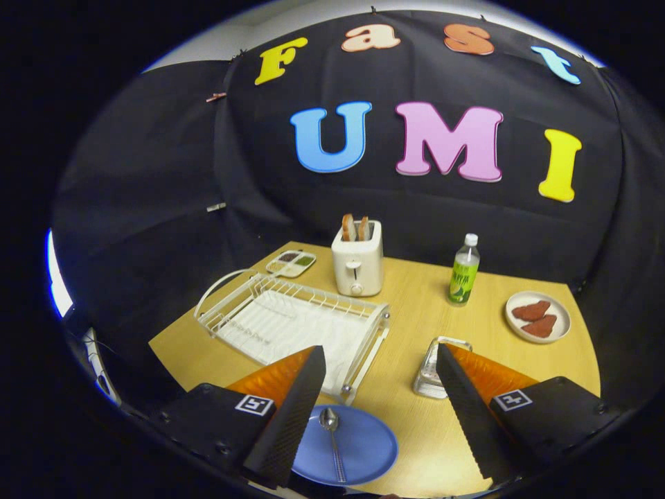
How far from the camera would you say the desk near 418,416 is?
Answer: 25.5 centimetres
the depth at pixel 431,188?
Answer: 64.5 centimetres
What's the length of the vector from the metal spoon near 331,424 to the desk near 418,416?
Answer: 14.5 centimetres
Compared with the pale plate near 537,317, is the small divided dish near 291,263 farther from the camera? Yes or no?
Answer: Yes
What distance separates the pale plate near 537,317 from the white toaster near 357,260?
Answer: 48.3 centimetres
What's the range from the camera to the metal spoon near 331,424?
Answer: 26.1 centimetres
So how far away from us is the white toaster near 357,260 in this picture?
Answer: 53.9 centimetres
